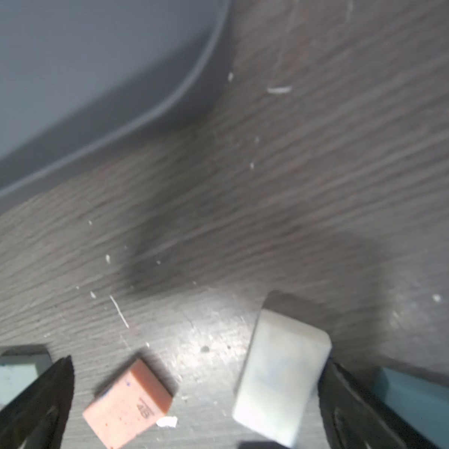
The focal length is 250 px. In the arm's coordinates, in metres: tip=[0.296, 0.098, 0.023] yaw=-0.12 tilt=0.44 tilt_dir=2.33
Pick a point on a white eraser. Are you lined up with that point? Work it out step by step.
White eraser: at (289, 351)
Where the gripper would land: (215, 344)
Offset right in the image ≈ 0.030 m
Offset up in the image ≈ 0.009 m (measured parallel to the ground, though from here the point appears below the landing spot)
Image right, in the arm's axes = (cos(yaw), sin(yaw)) = (cos(-0.12), sin(-0.12)) = (0.993, -0.120)
Image up, in the arm's axes = (-sin(yaw), cos(yaw)) = (0.120, 0.993)
Move = offset right * image right + offset up * image up = 0.030 * (0.993, -0.120) + 0.009 * (0.120, 0.993) = (0.031, 0.005) m
Goal = tip + move = (0.296, 0.098) + (0.031, 0.005) = (0.327, 0.103) m
Distance to move = sqrt(0.031^2 + 0.005^2) = 0.031 m
Lined up (within 0.02 m)? 0.031 >= 0.02, so no
